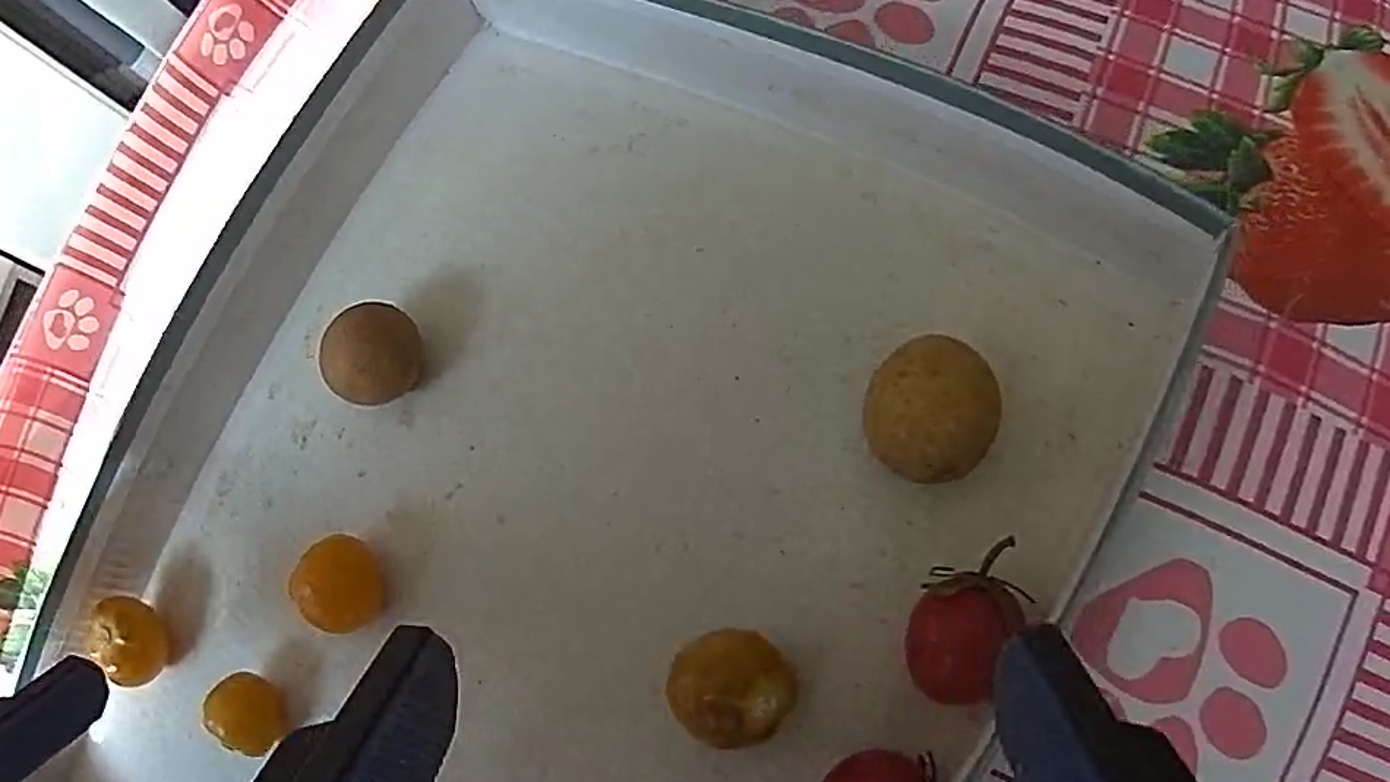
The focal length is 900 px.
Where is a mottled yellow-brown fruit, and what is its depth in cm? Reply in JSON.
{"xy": [935, 403], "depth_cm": 15.3}
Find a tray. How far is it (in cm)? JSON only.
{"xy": [659, 224], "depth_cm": 20.3}
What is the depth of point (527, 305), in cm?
20.6
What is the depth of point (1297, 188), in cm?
16.6
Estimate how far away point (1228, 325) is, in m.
0.165
